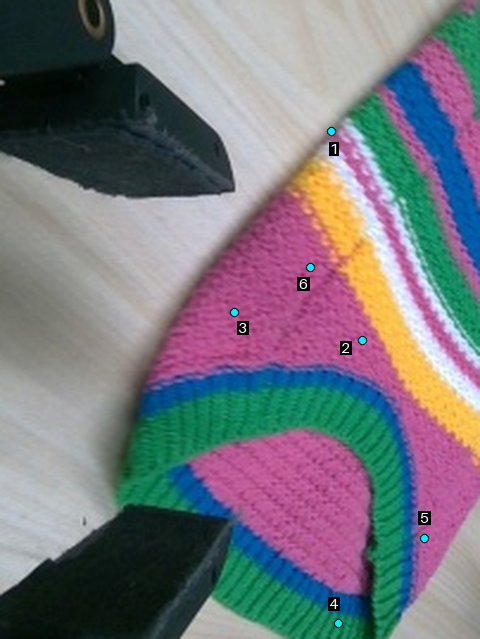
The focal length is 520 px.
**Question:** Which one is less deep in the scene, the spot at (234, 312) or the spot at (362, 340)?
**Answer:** The spot at (234, 312).

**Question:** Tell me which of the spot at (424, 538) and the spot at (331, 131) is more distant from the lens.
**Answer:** The spot at (424, 538).

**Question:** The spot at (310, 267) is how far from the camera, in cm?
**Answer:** 15.8 cm.

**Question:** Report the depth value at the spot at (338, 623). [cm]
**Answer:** 19.2 cm.

